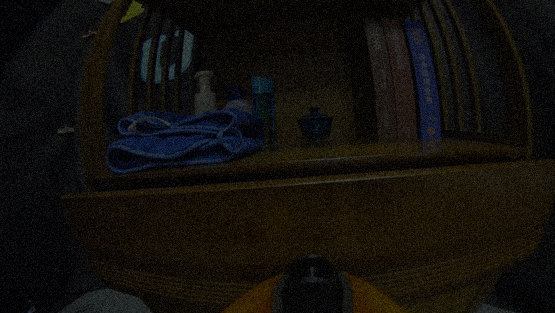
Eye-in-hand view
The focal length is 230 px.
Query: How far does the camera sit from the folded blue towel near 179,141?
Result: Maybe 23.4 cm.
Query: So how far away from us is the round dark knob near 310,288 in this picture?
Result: The depth is 10.5 cm.
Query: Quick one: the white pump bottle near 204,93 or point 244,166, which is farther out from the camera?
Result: The white pump bottle near 204,93.
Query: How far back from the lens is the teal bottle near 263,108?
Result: Estimated at 40.3 cm.
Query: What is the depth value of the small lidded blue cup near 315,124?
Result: 41.8 cm or so.
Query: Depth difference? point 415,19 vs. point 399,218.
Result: by 23.2 cm
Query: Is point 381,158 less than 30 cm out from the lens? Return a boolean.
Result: true
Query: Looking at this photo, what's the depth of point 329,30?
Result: Approximately 49.6 cm.
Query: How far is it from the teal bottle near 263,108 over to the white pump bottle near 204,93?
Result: Roughly 13.1 cm.
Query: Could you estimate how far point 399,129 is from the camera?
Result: That's 35.3 cm.
